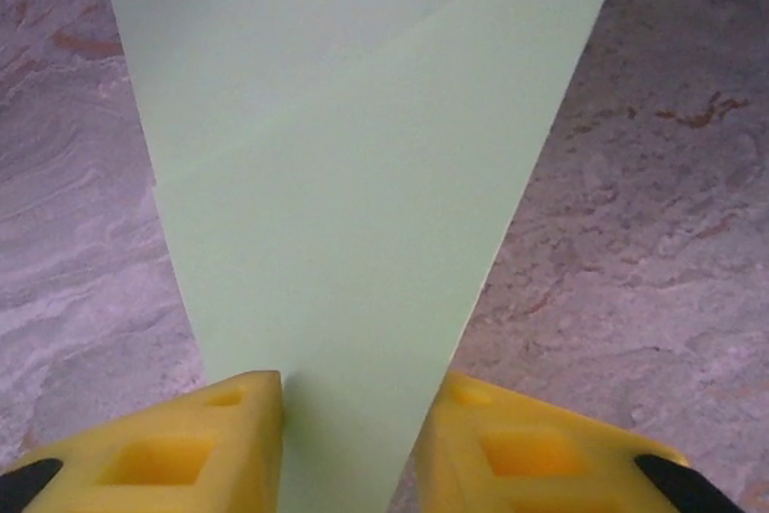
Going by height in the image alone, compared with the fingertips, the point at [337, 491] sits lower.
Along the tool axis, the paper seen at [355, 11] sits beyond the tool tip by 4.5 cm.
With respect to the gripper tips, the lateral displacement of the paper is 0.2 cm right.
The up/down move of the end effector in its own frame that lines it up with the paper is 5.4 cm up.
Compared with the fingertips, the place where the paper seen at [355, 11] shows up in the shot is higher.
